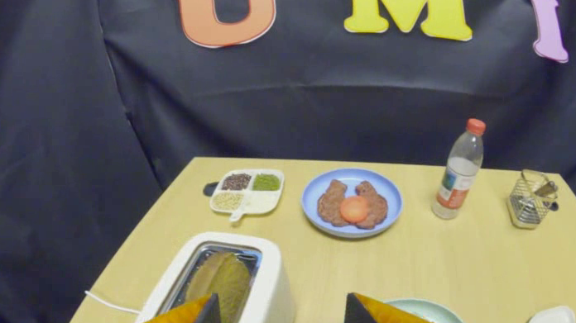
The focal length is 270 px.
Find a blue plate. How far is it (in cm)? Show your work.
Position in the image: (348, 175)
Edges: (301, 203), (402, 203)
Apparent size = 402 - 301 = 101 px
Real size: about 21.7 cm
Distance = focal length * real size / apparent size = 270 * 21.7 / 101 = 58.0 cm
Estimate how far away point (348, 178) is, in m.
0.62
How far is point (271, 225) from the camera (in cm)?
53.7
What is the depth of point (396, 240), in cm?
46.7
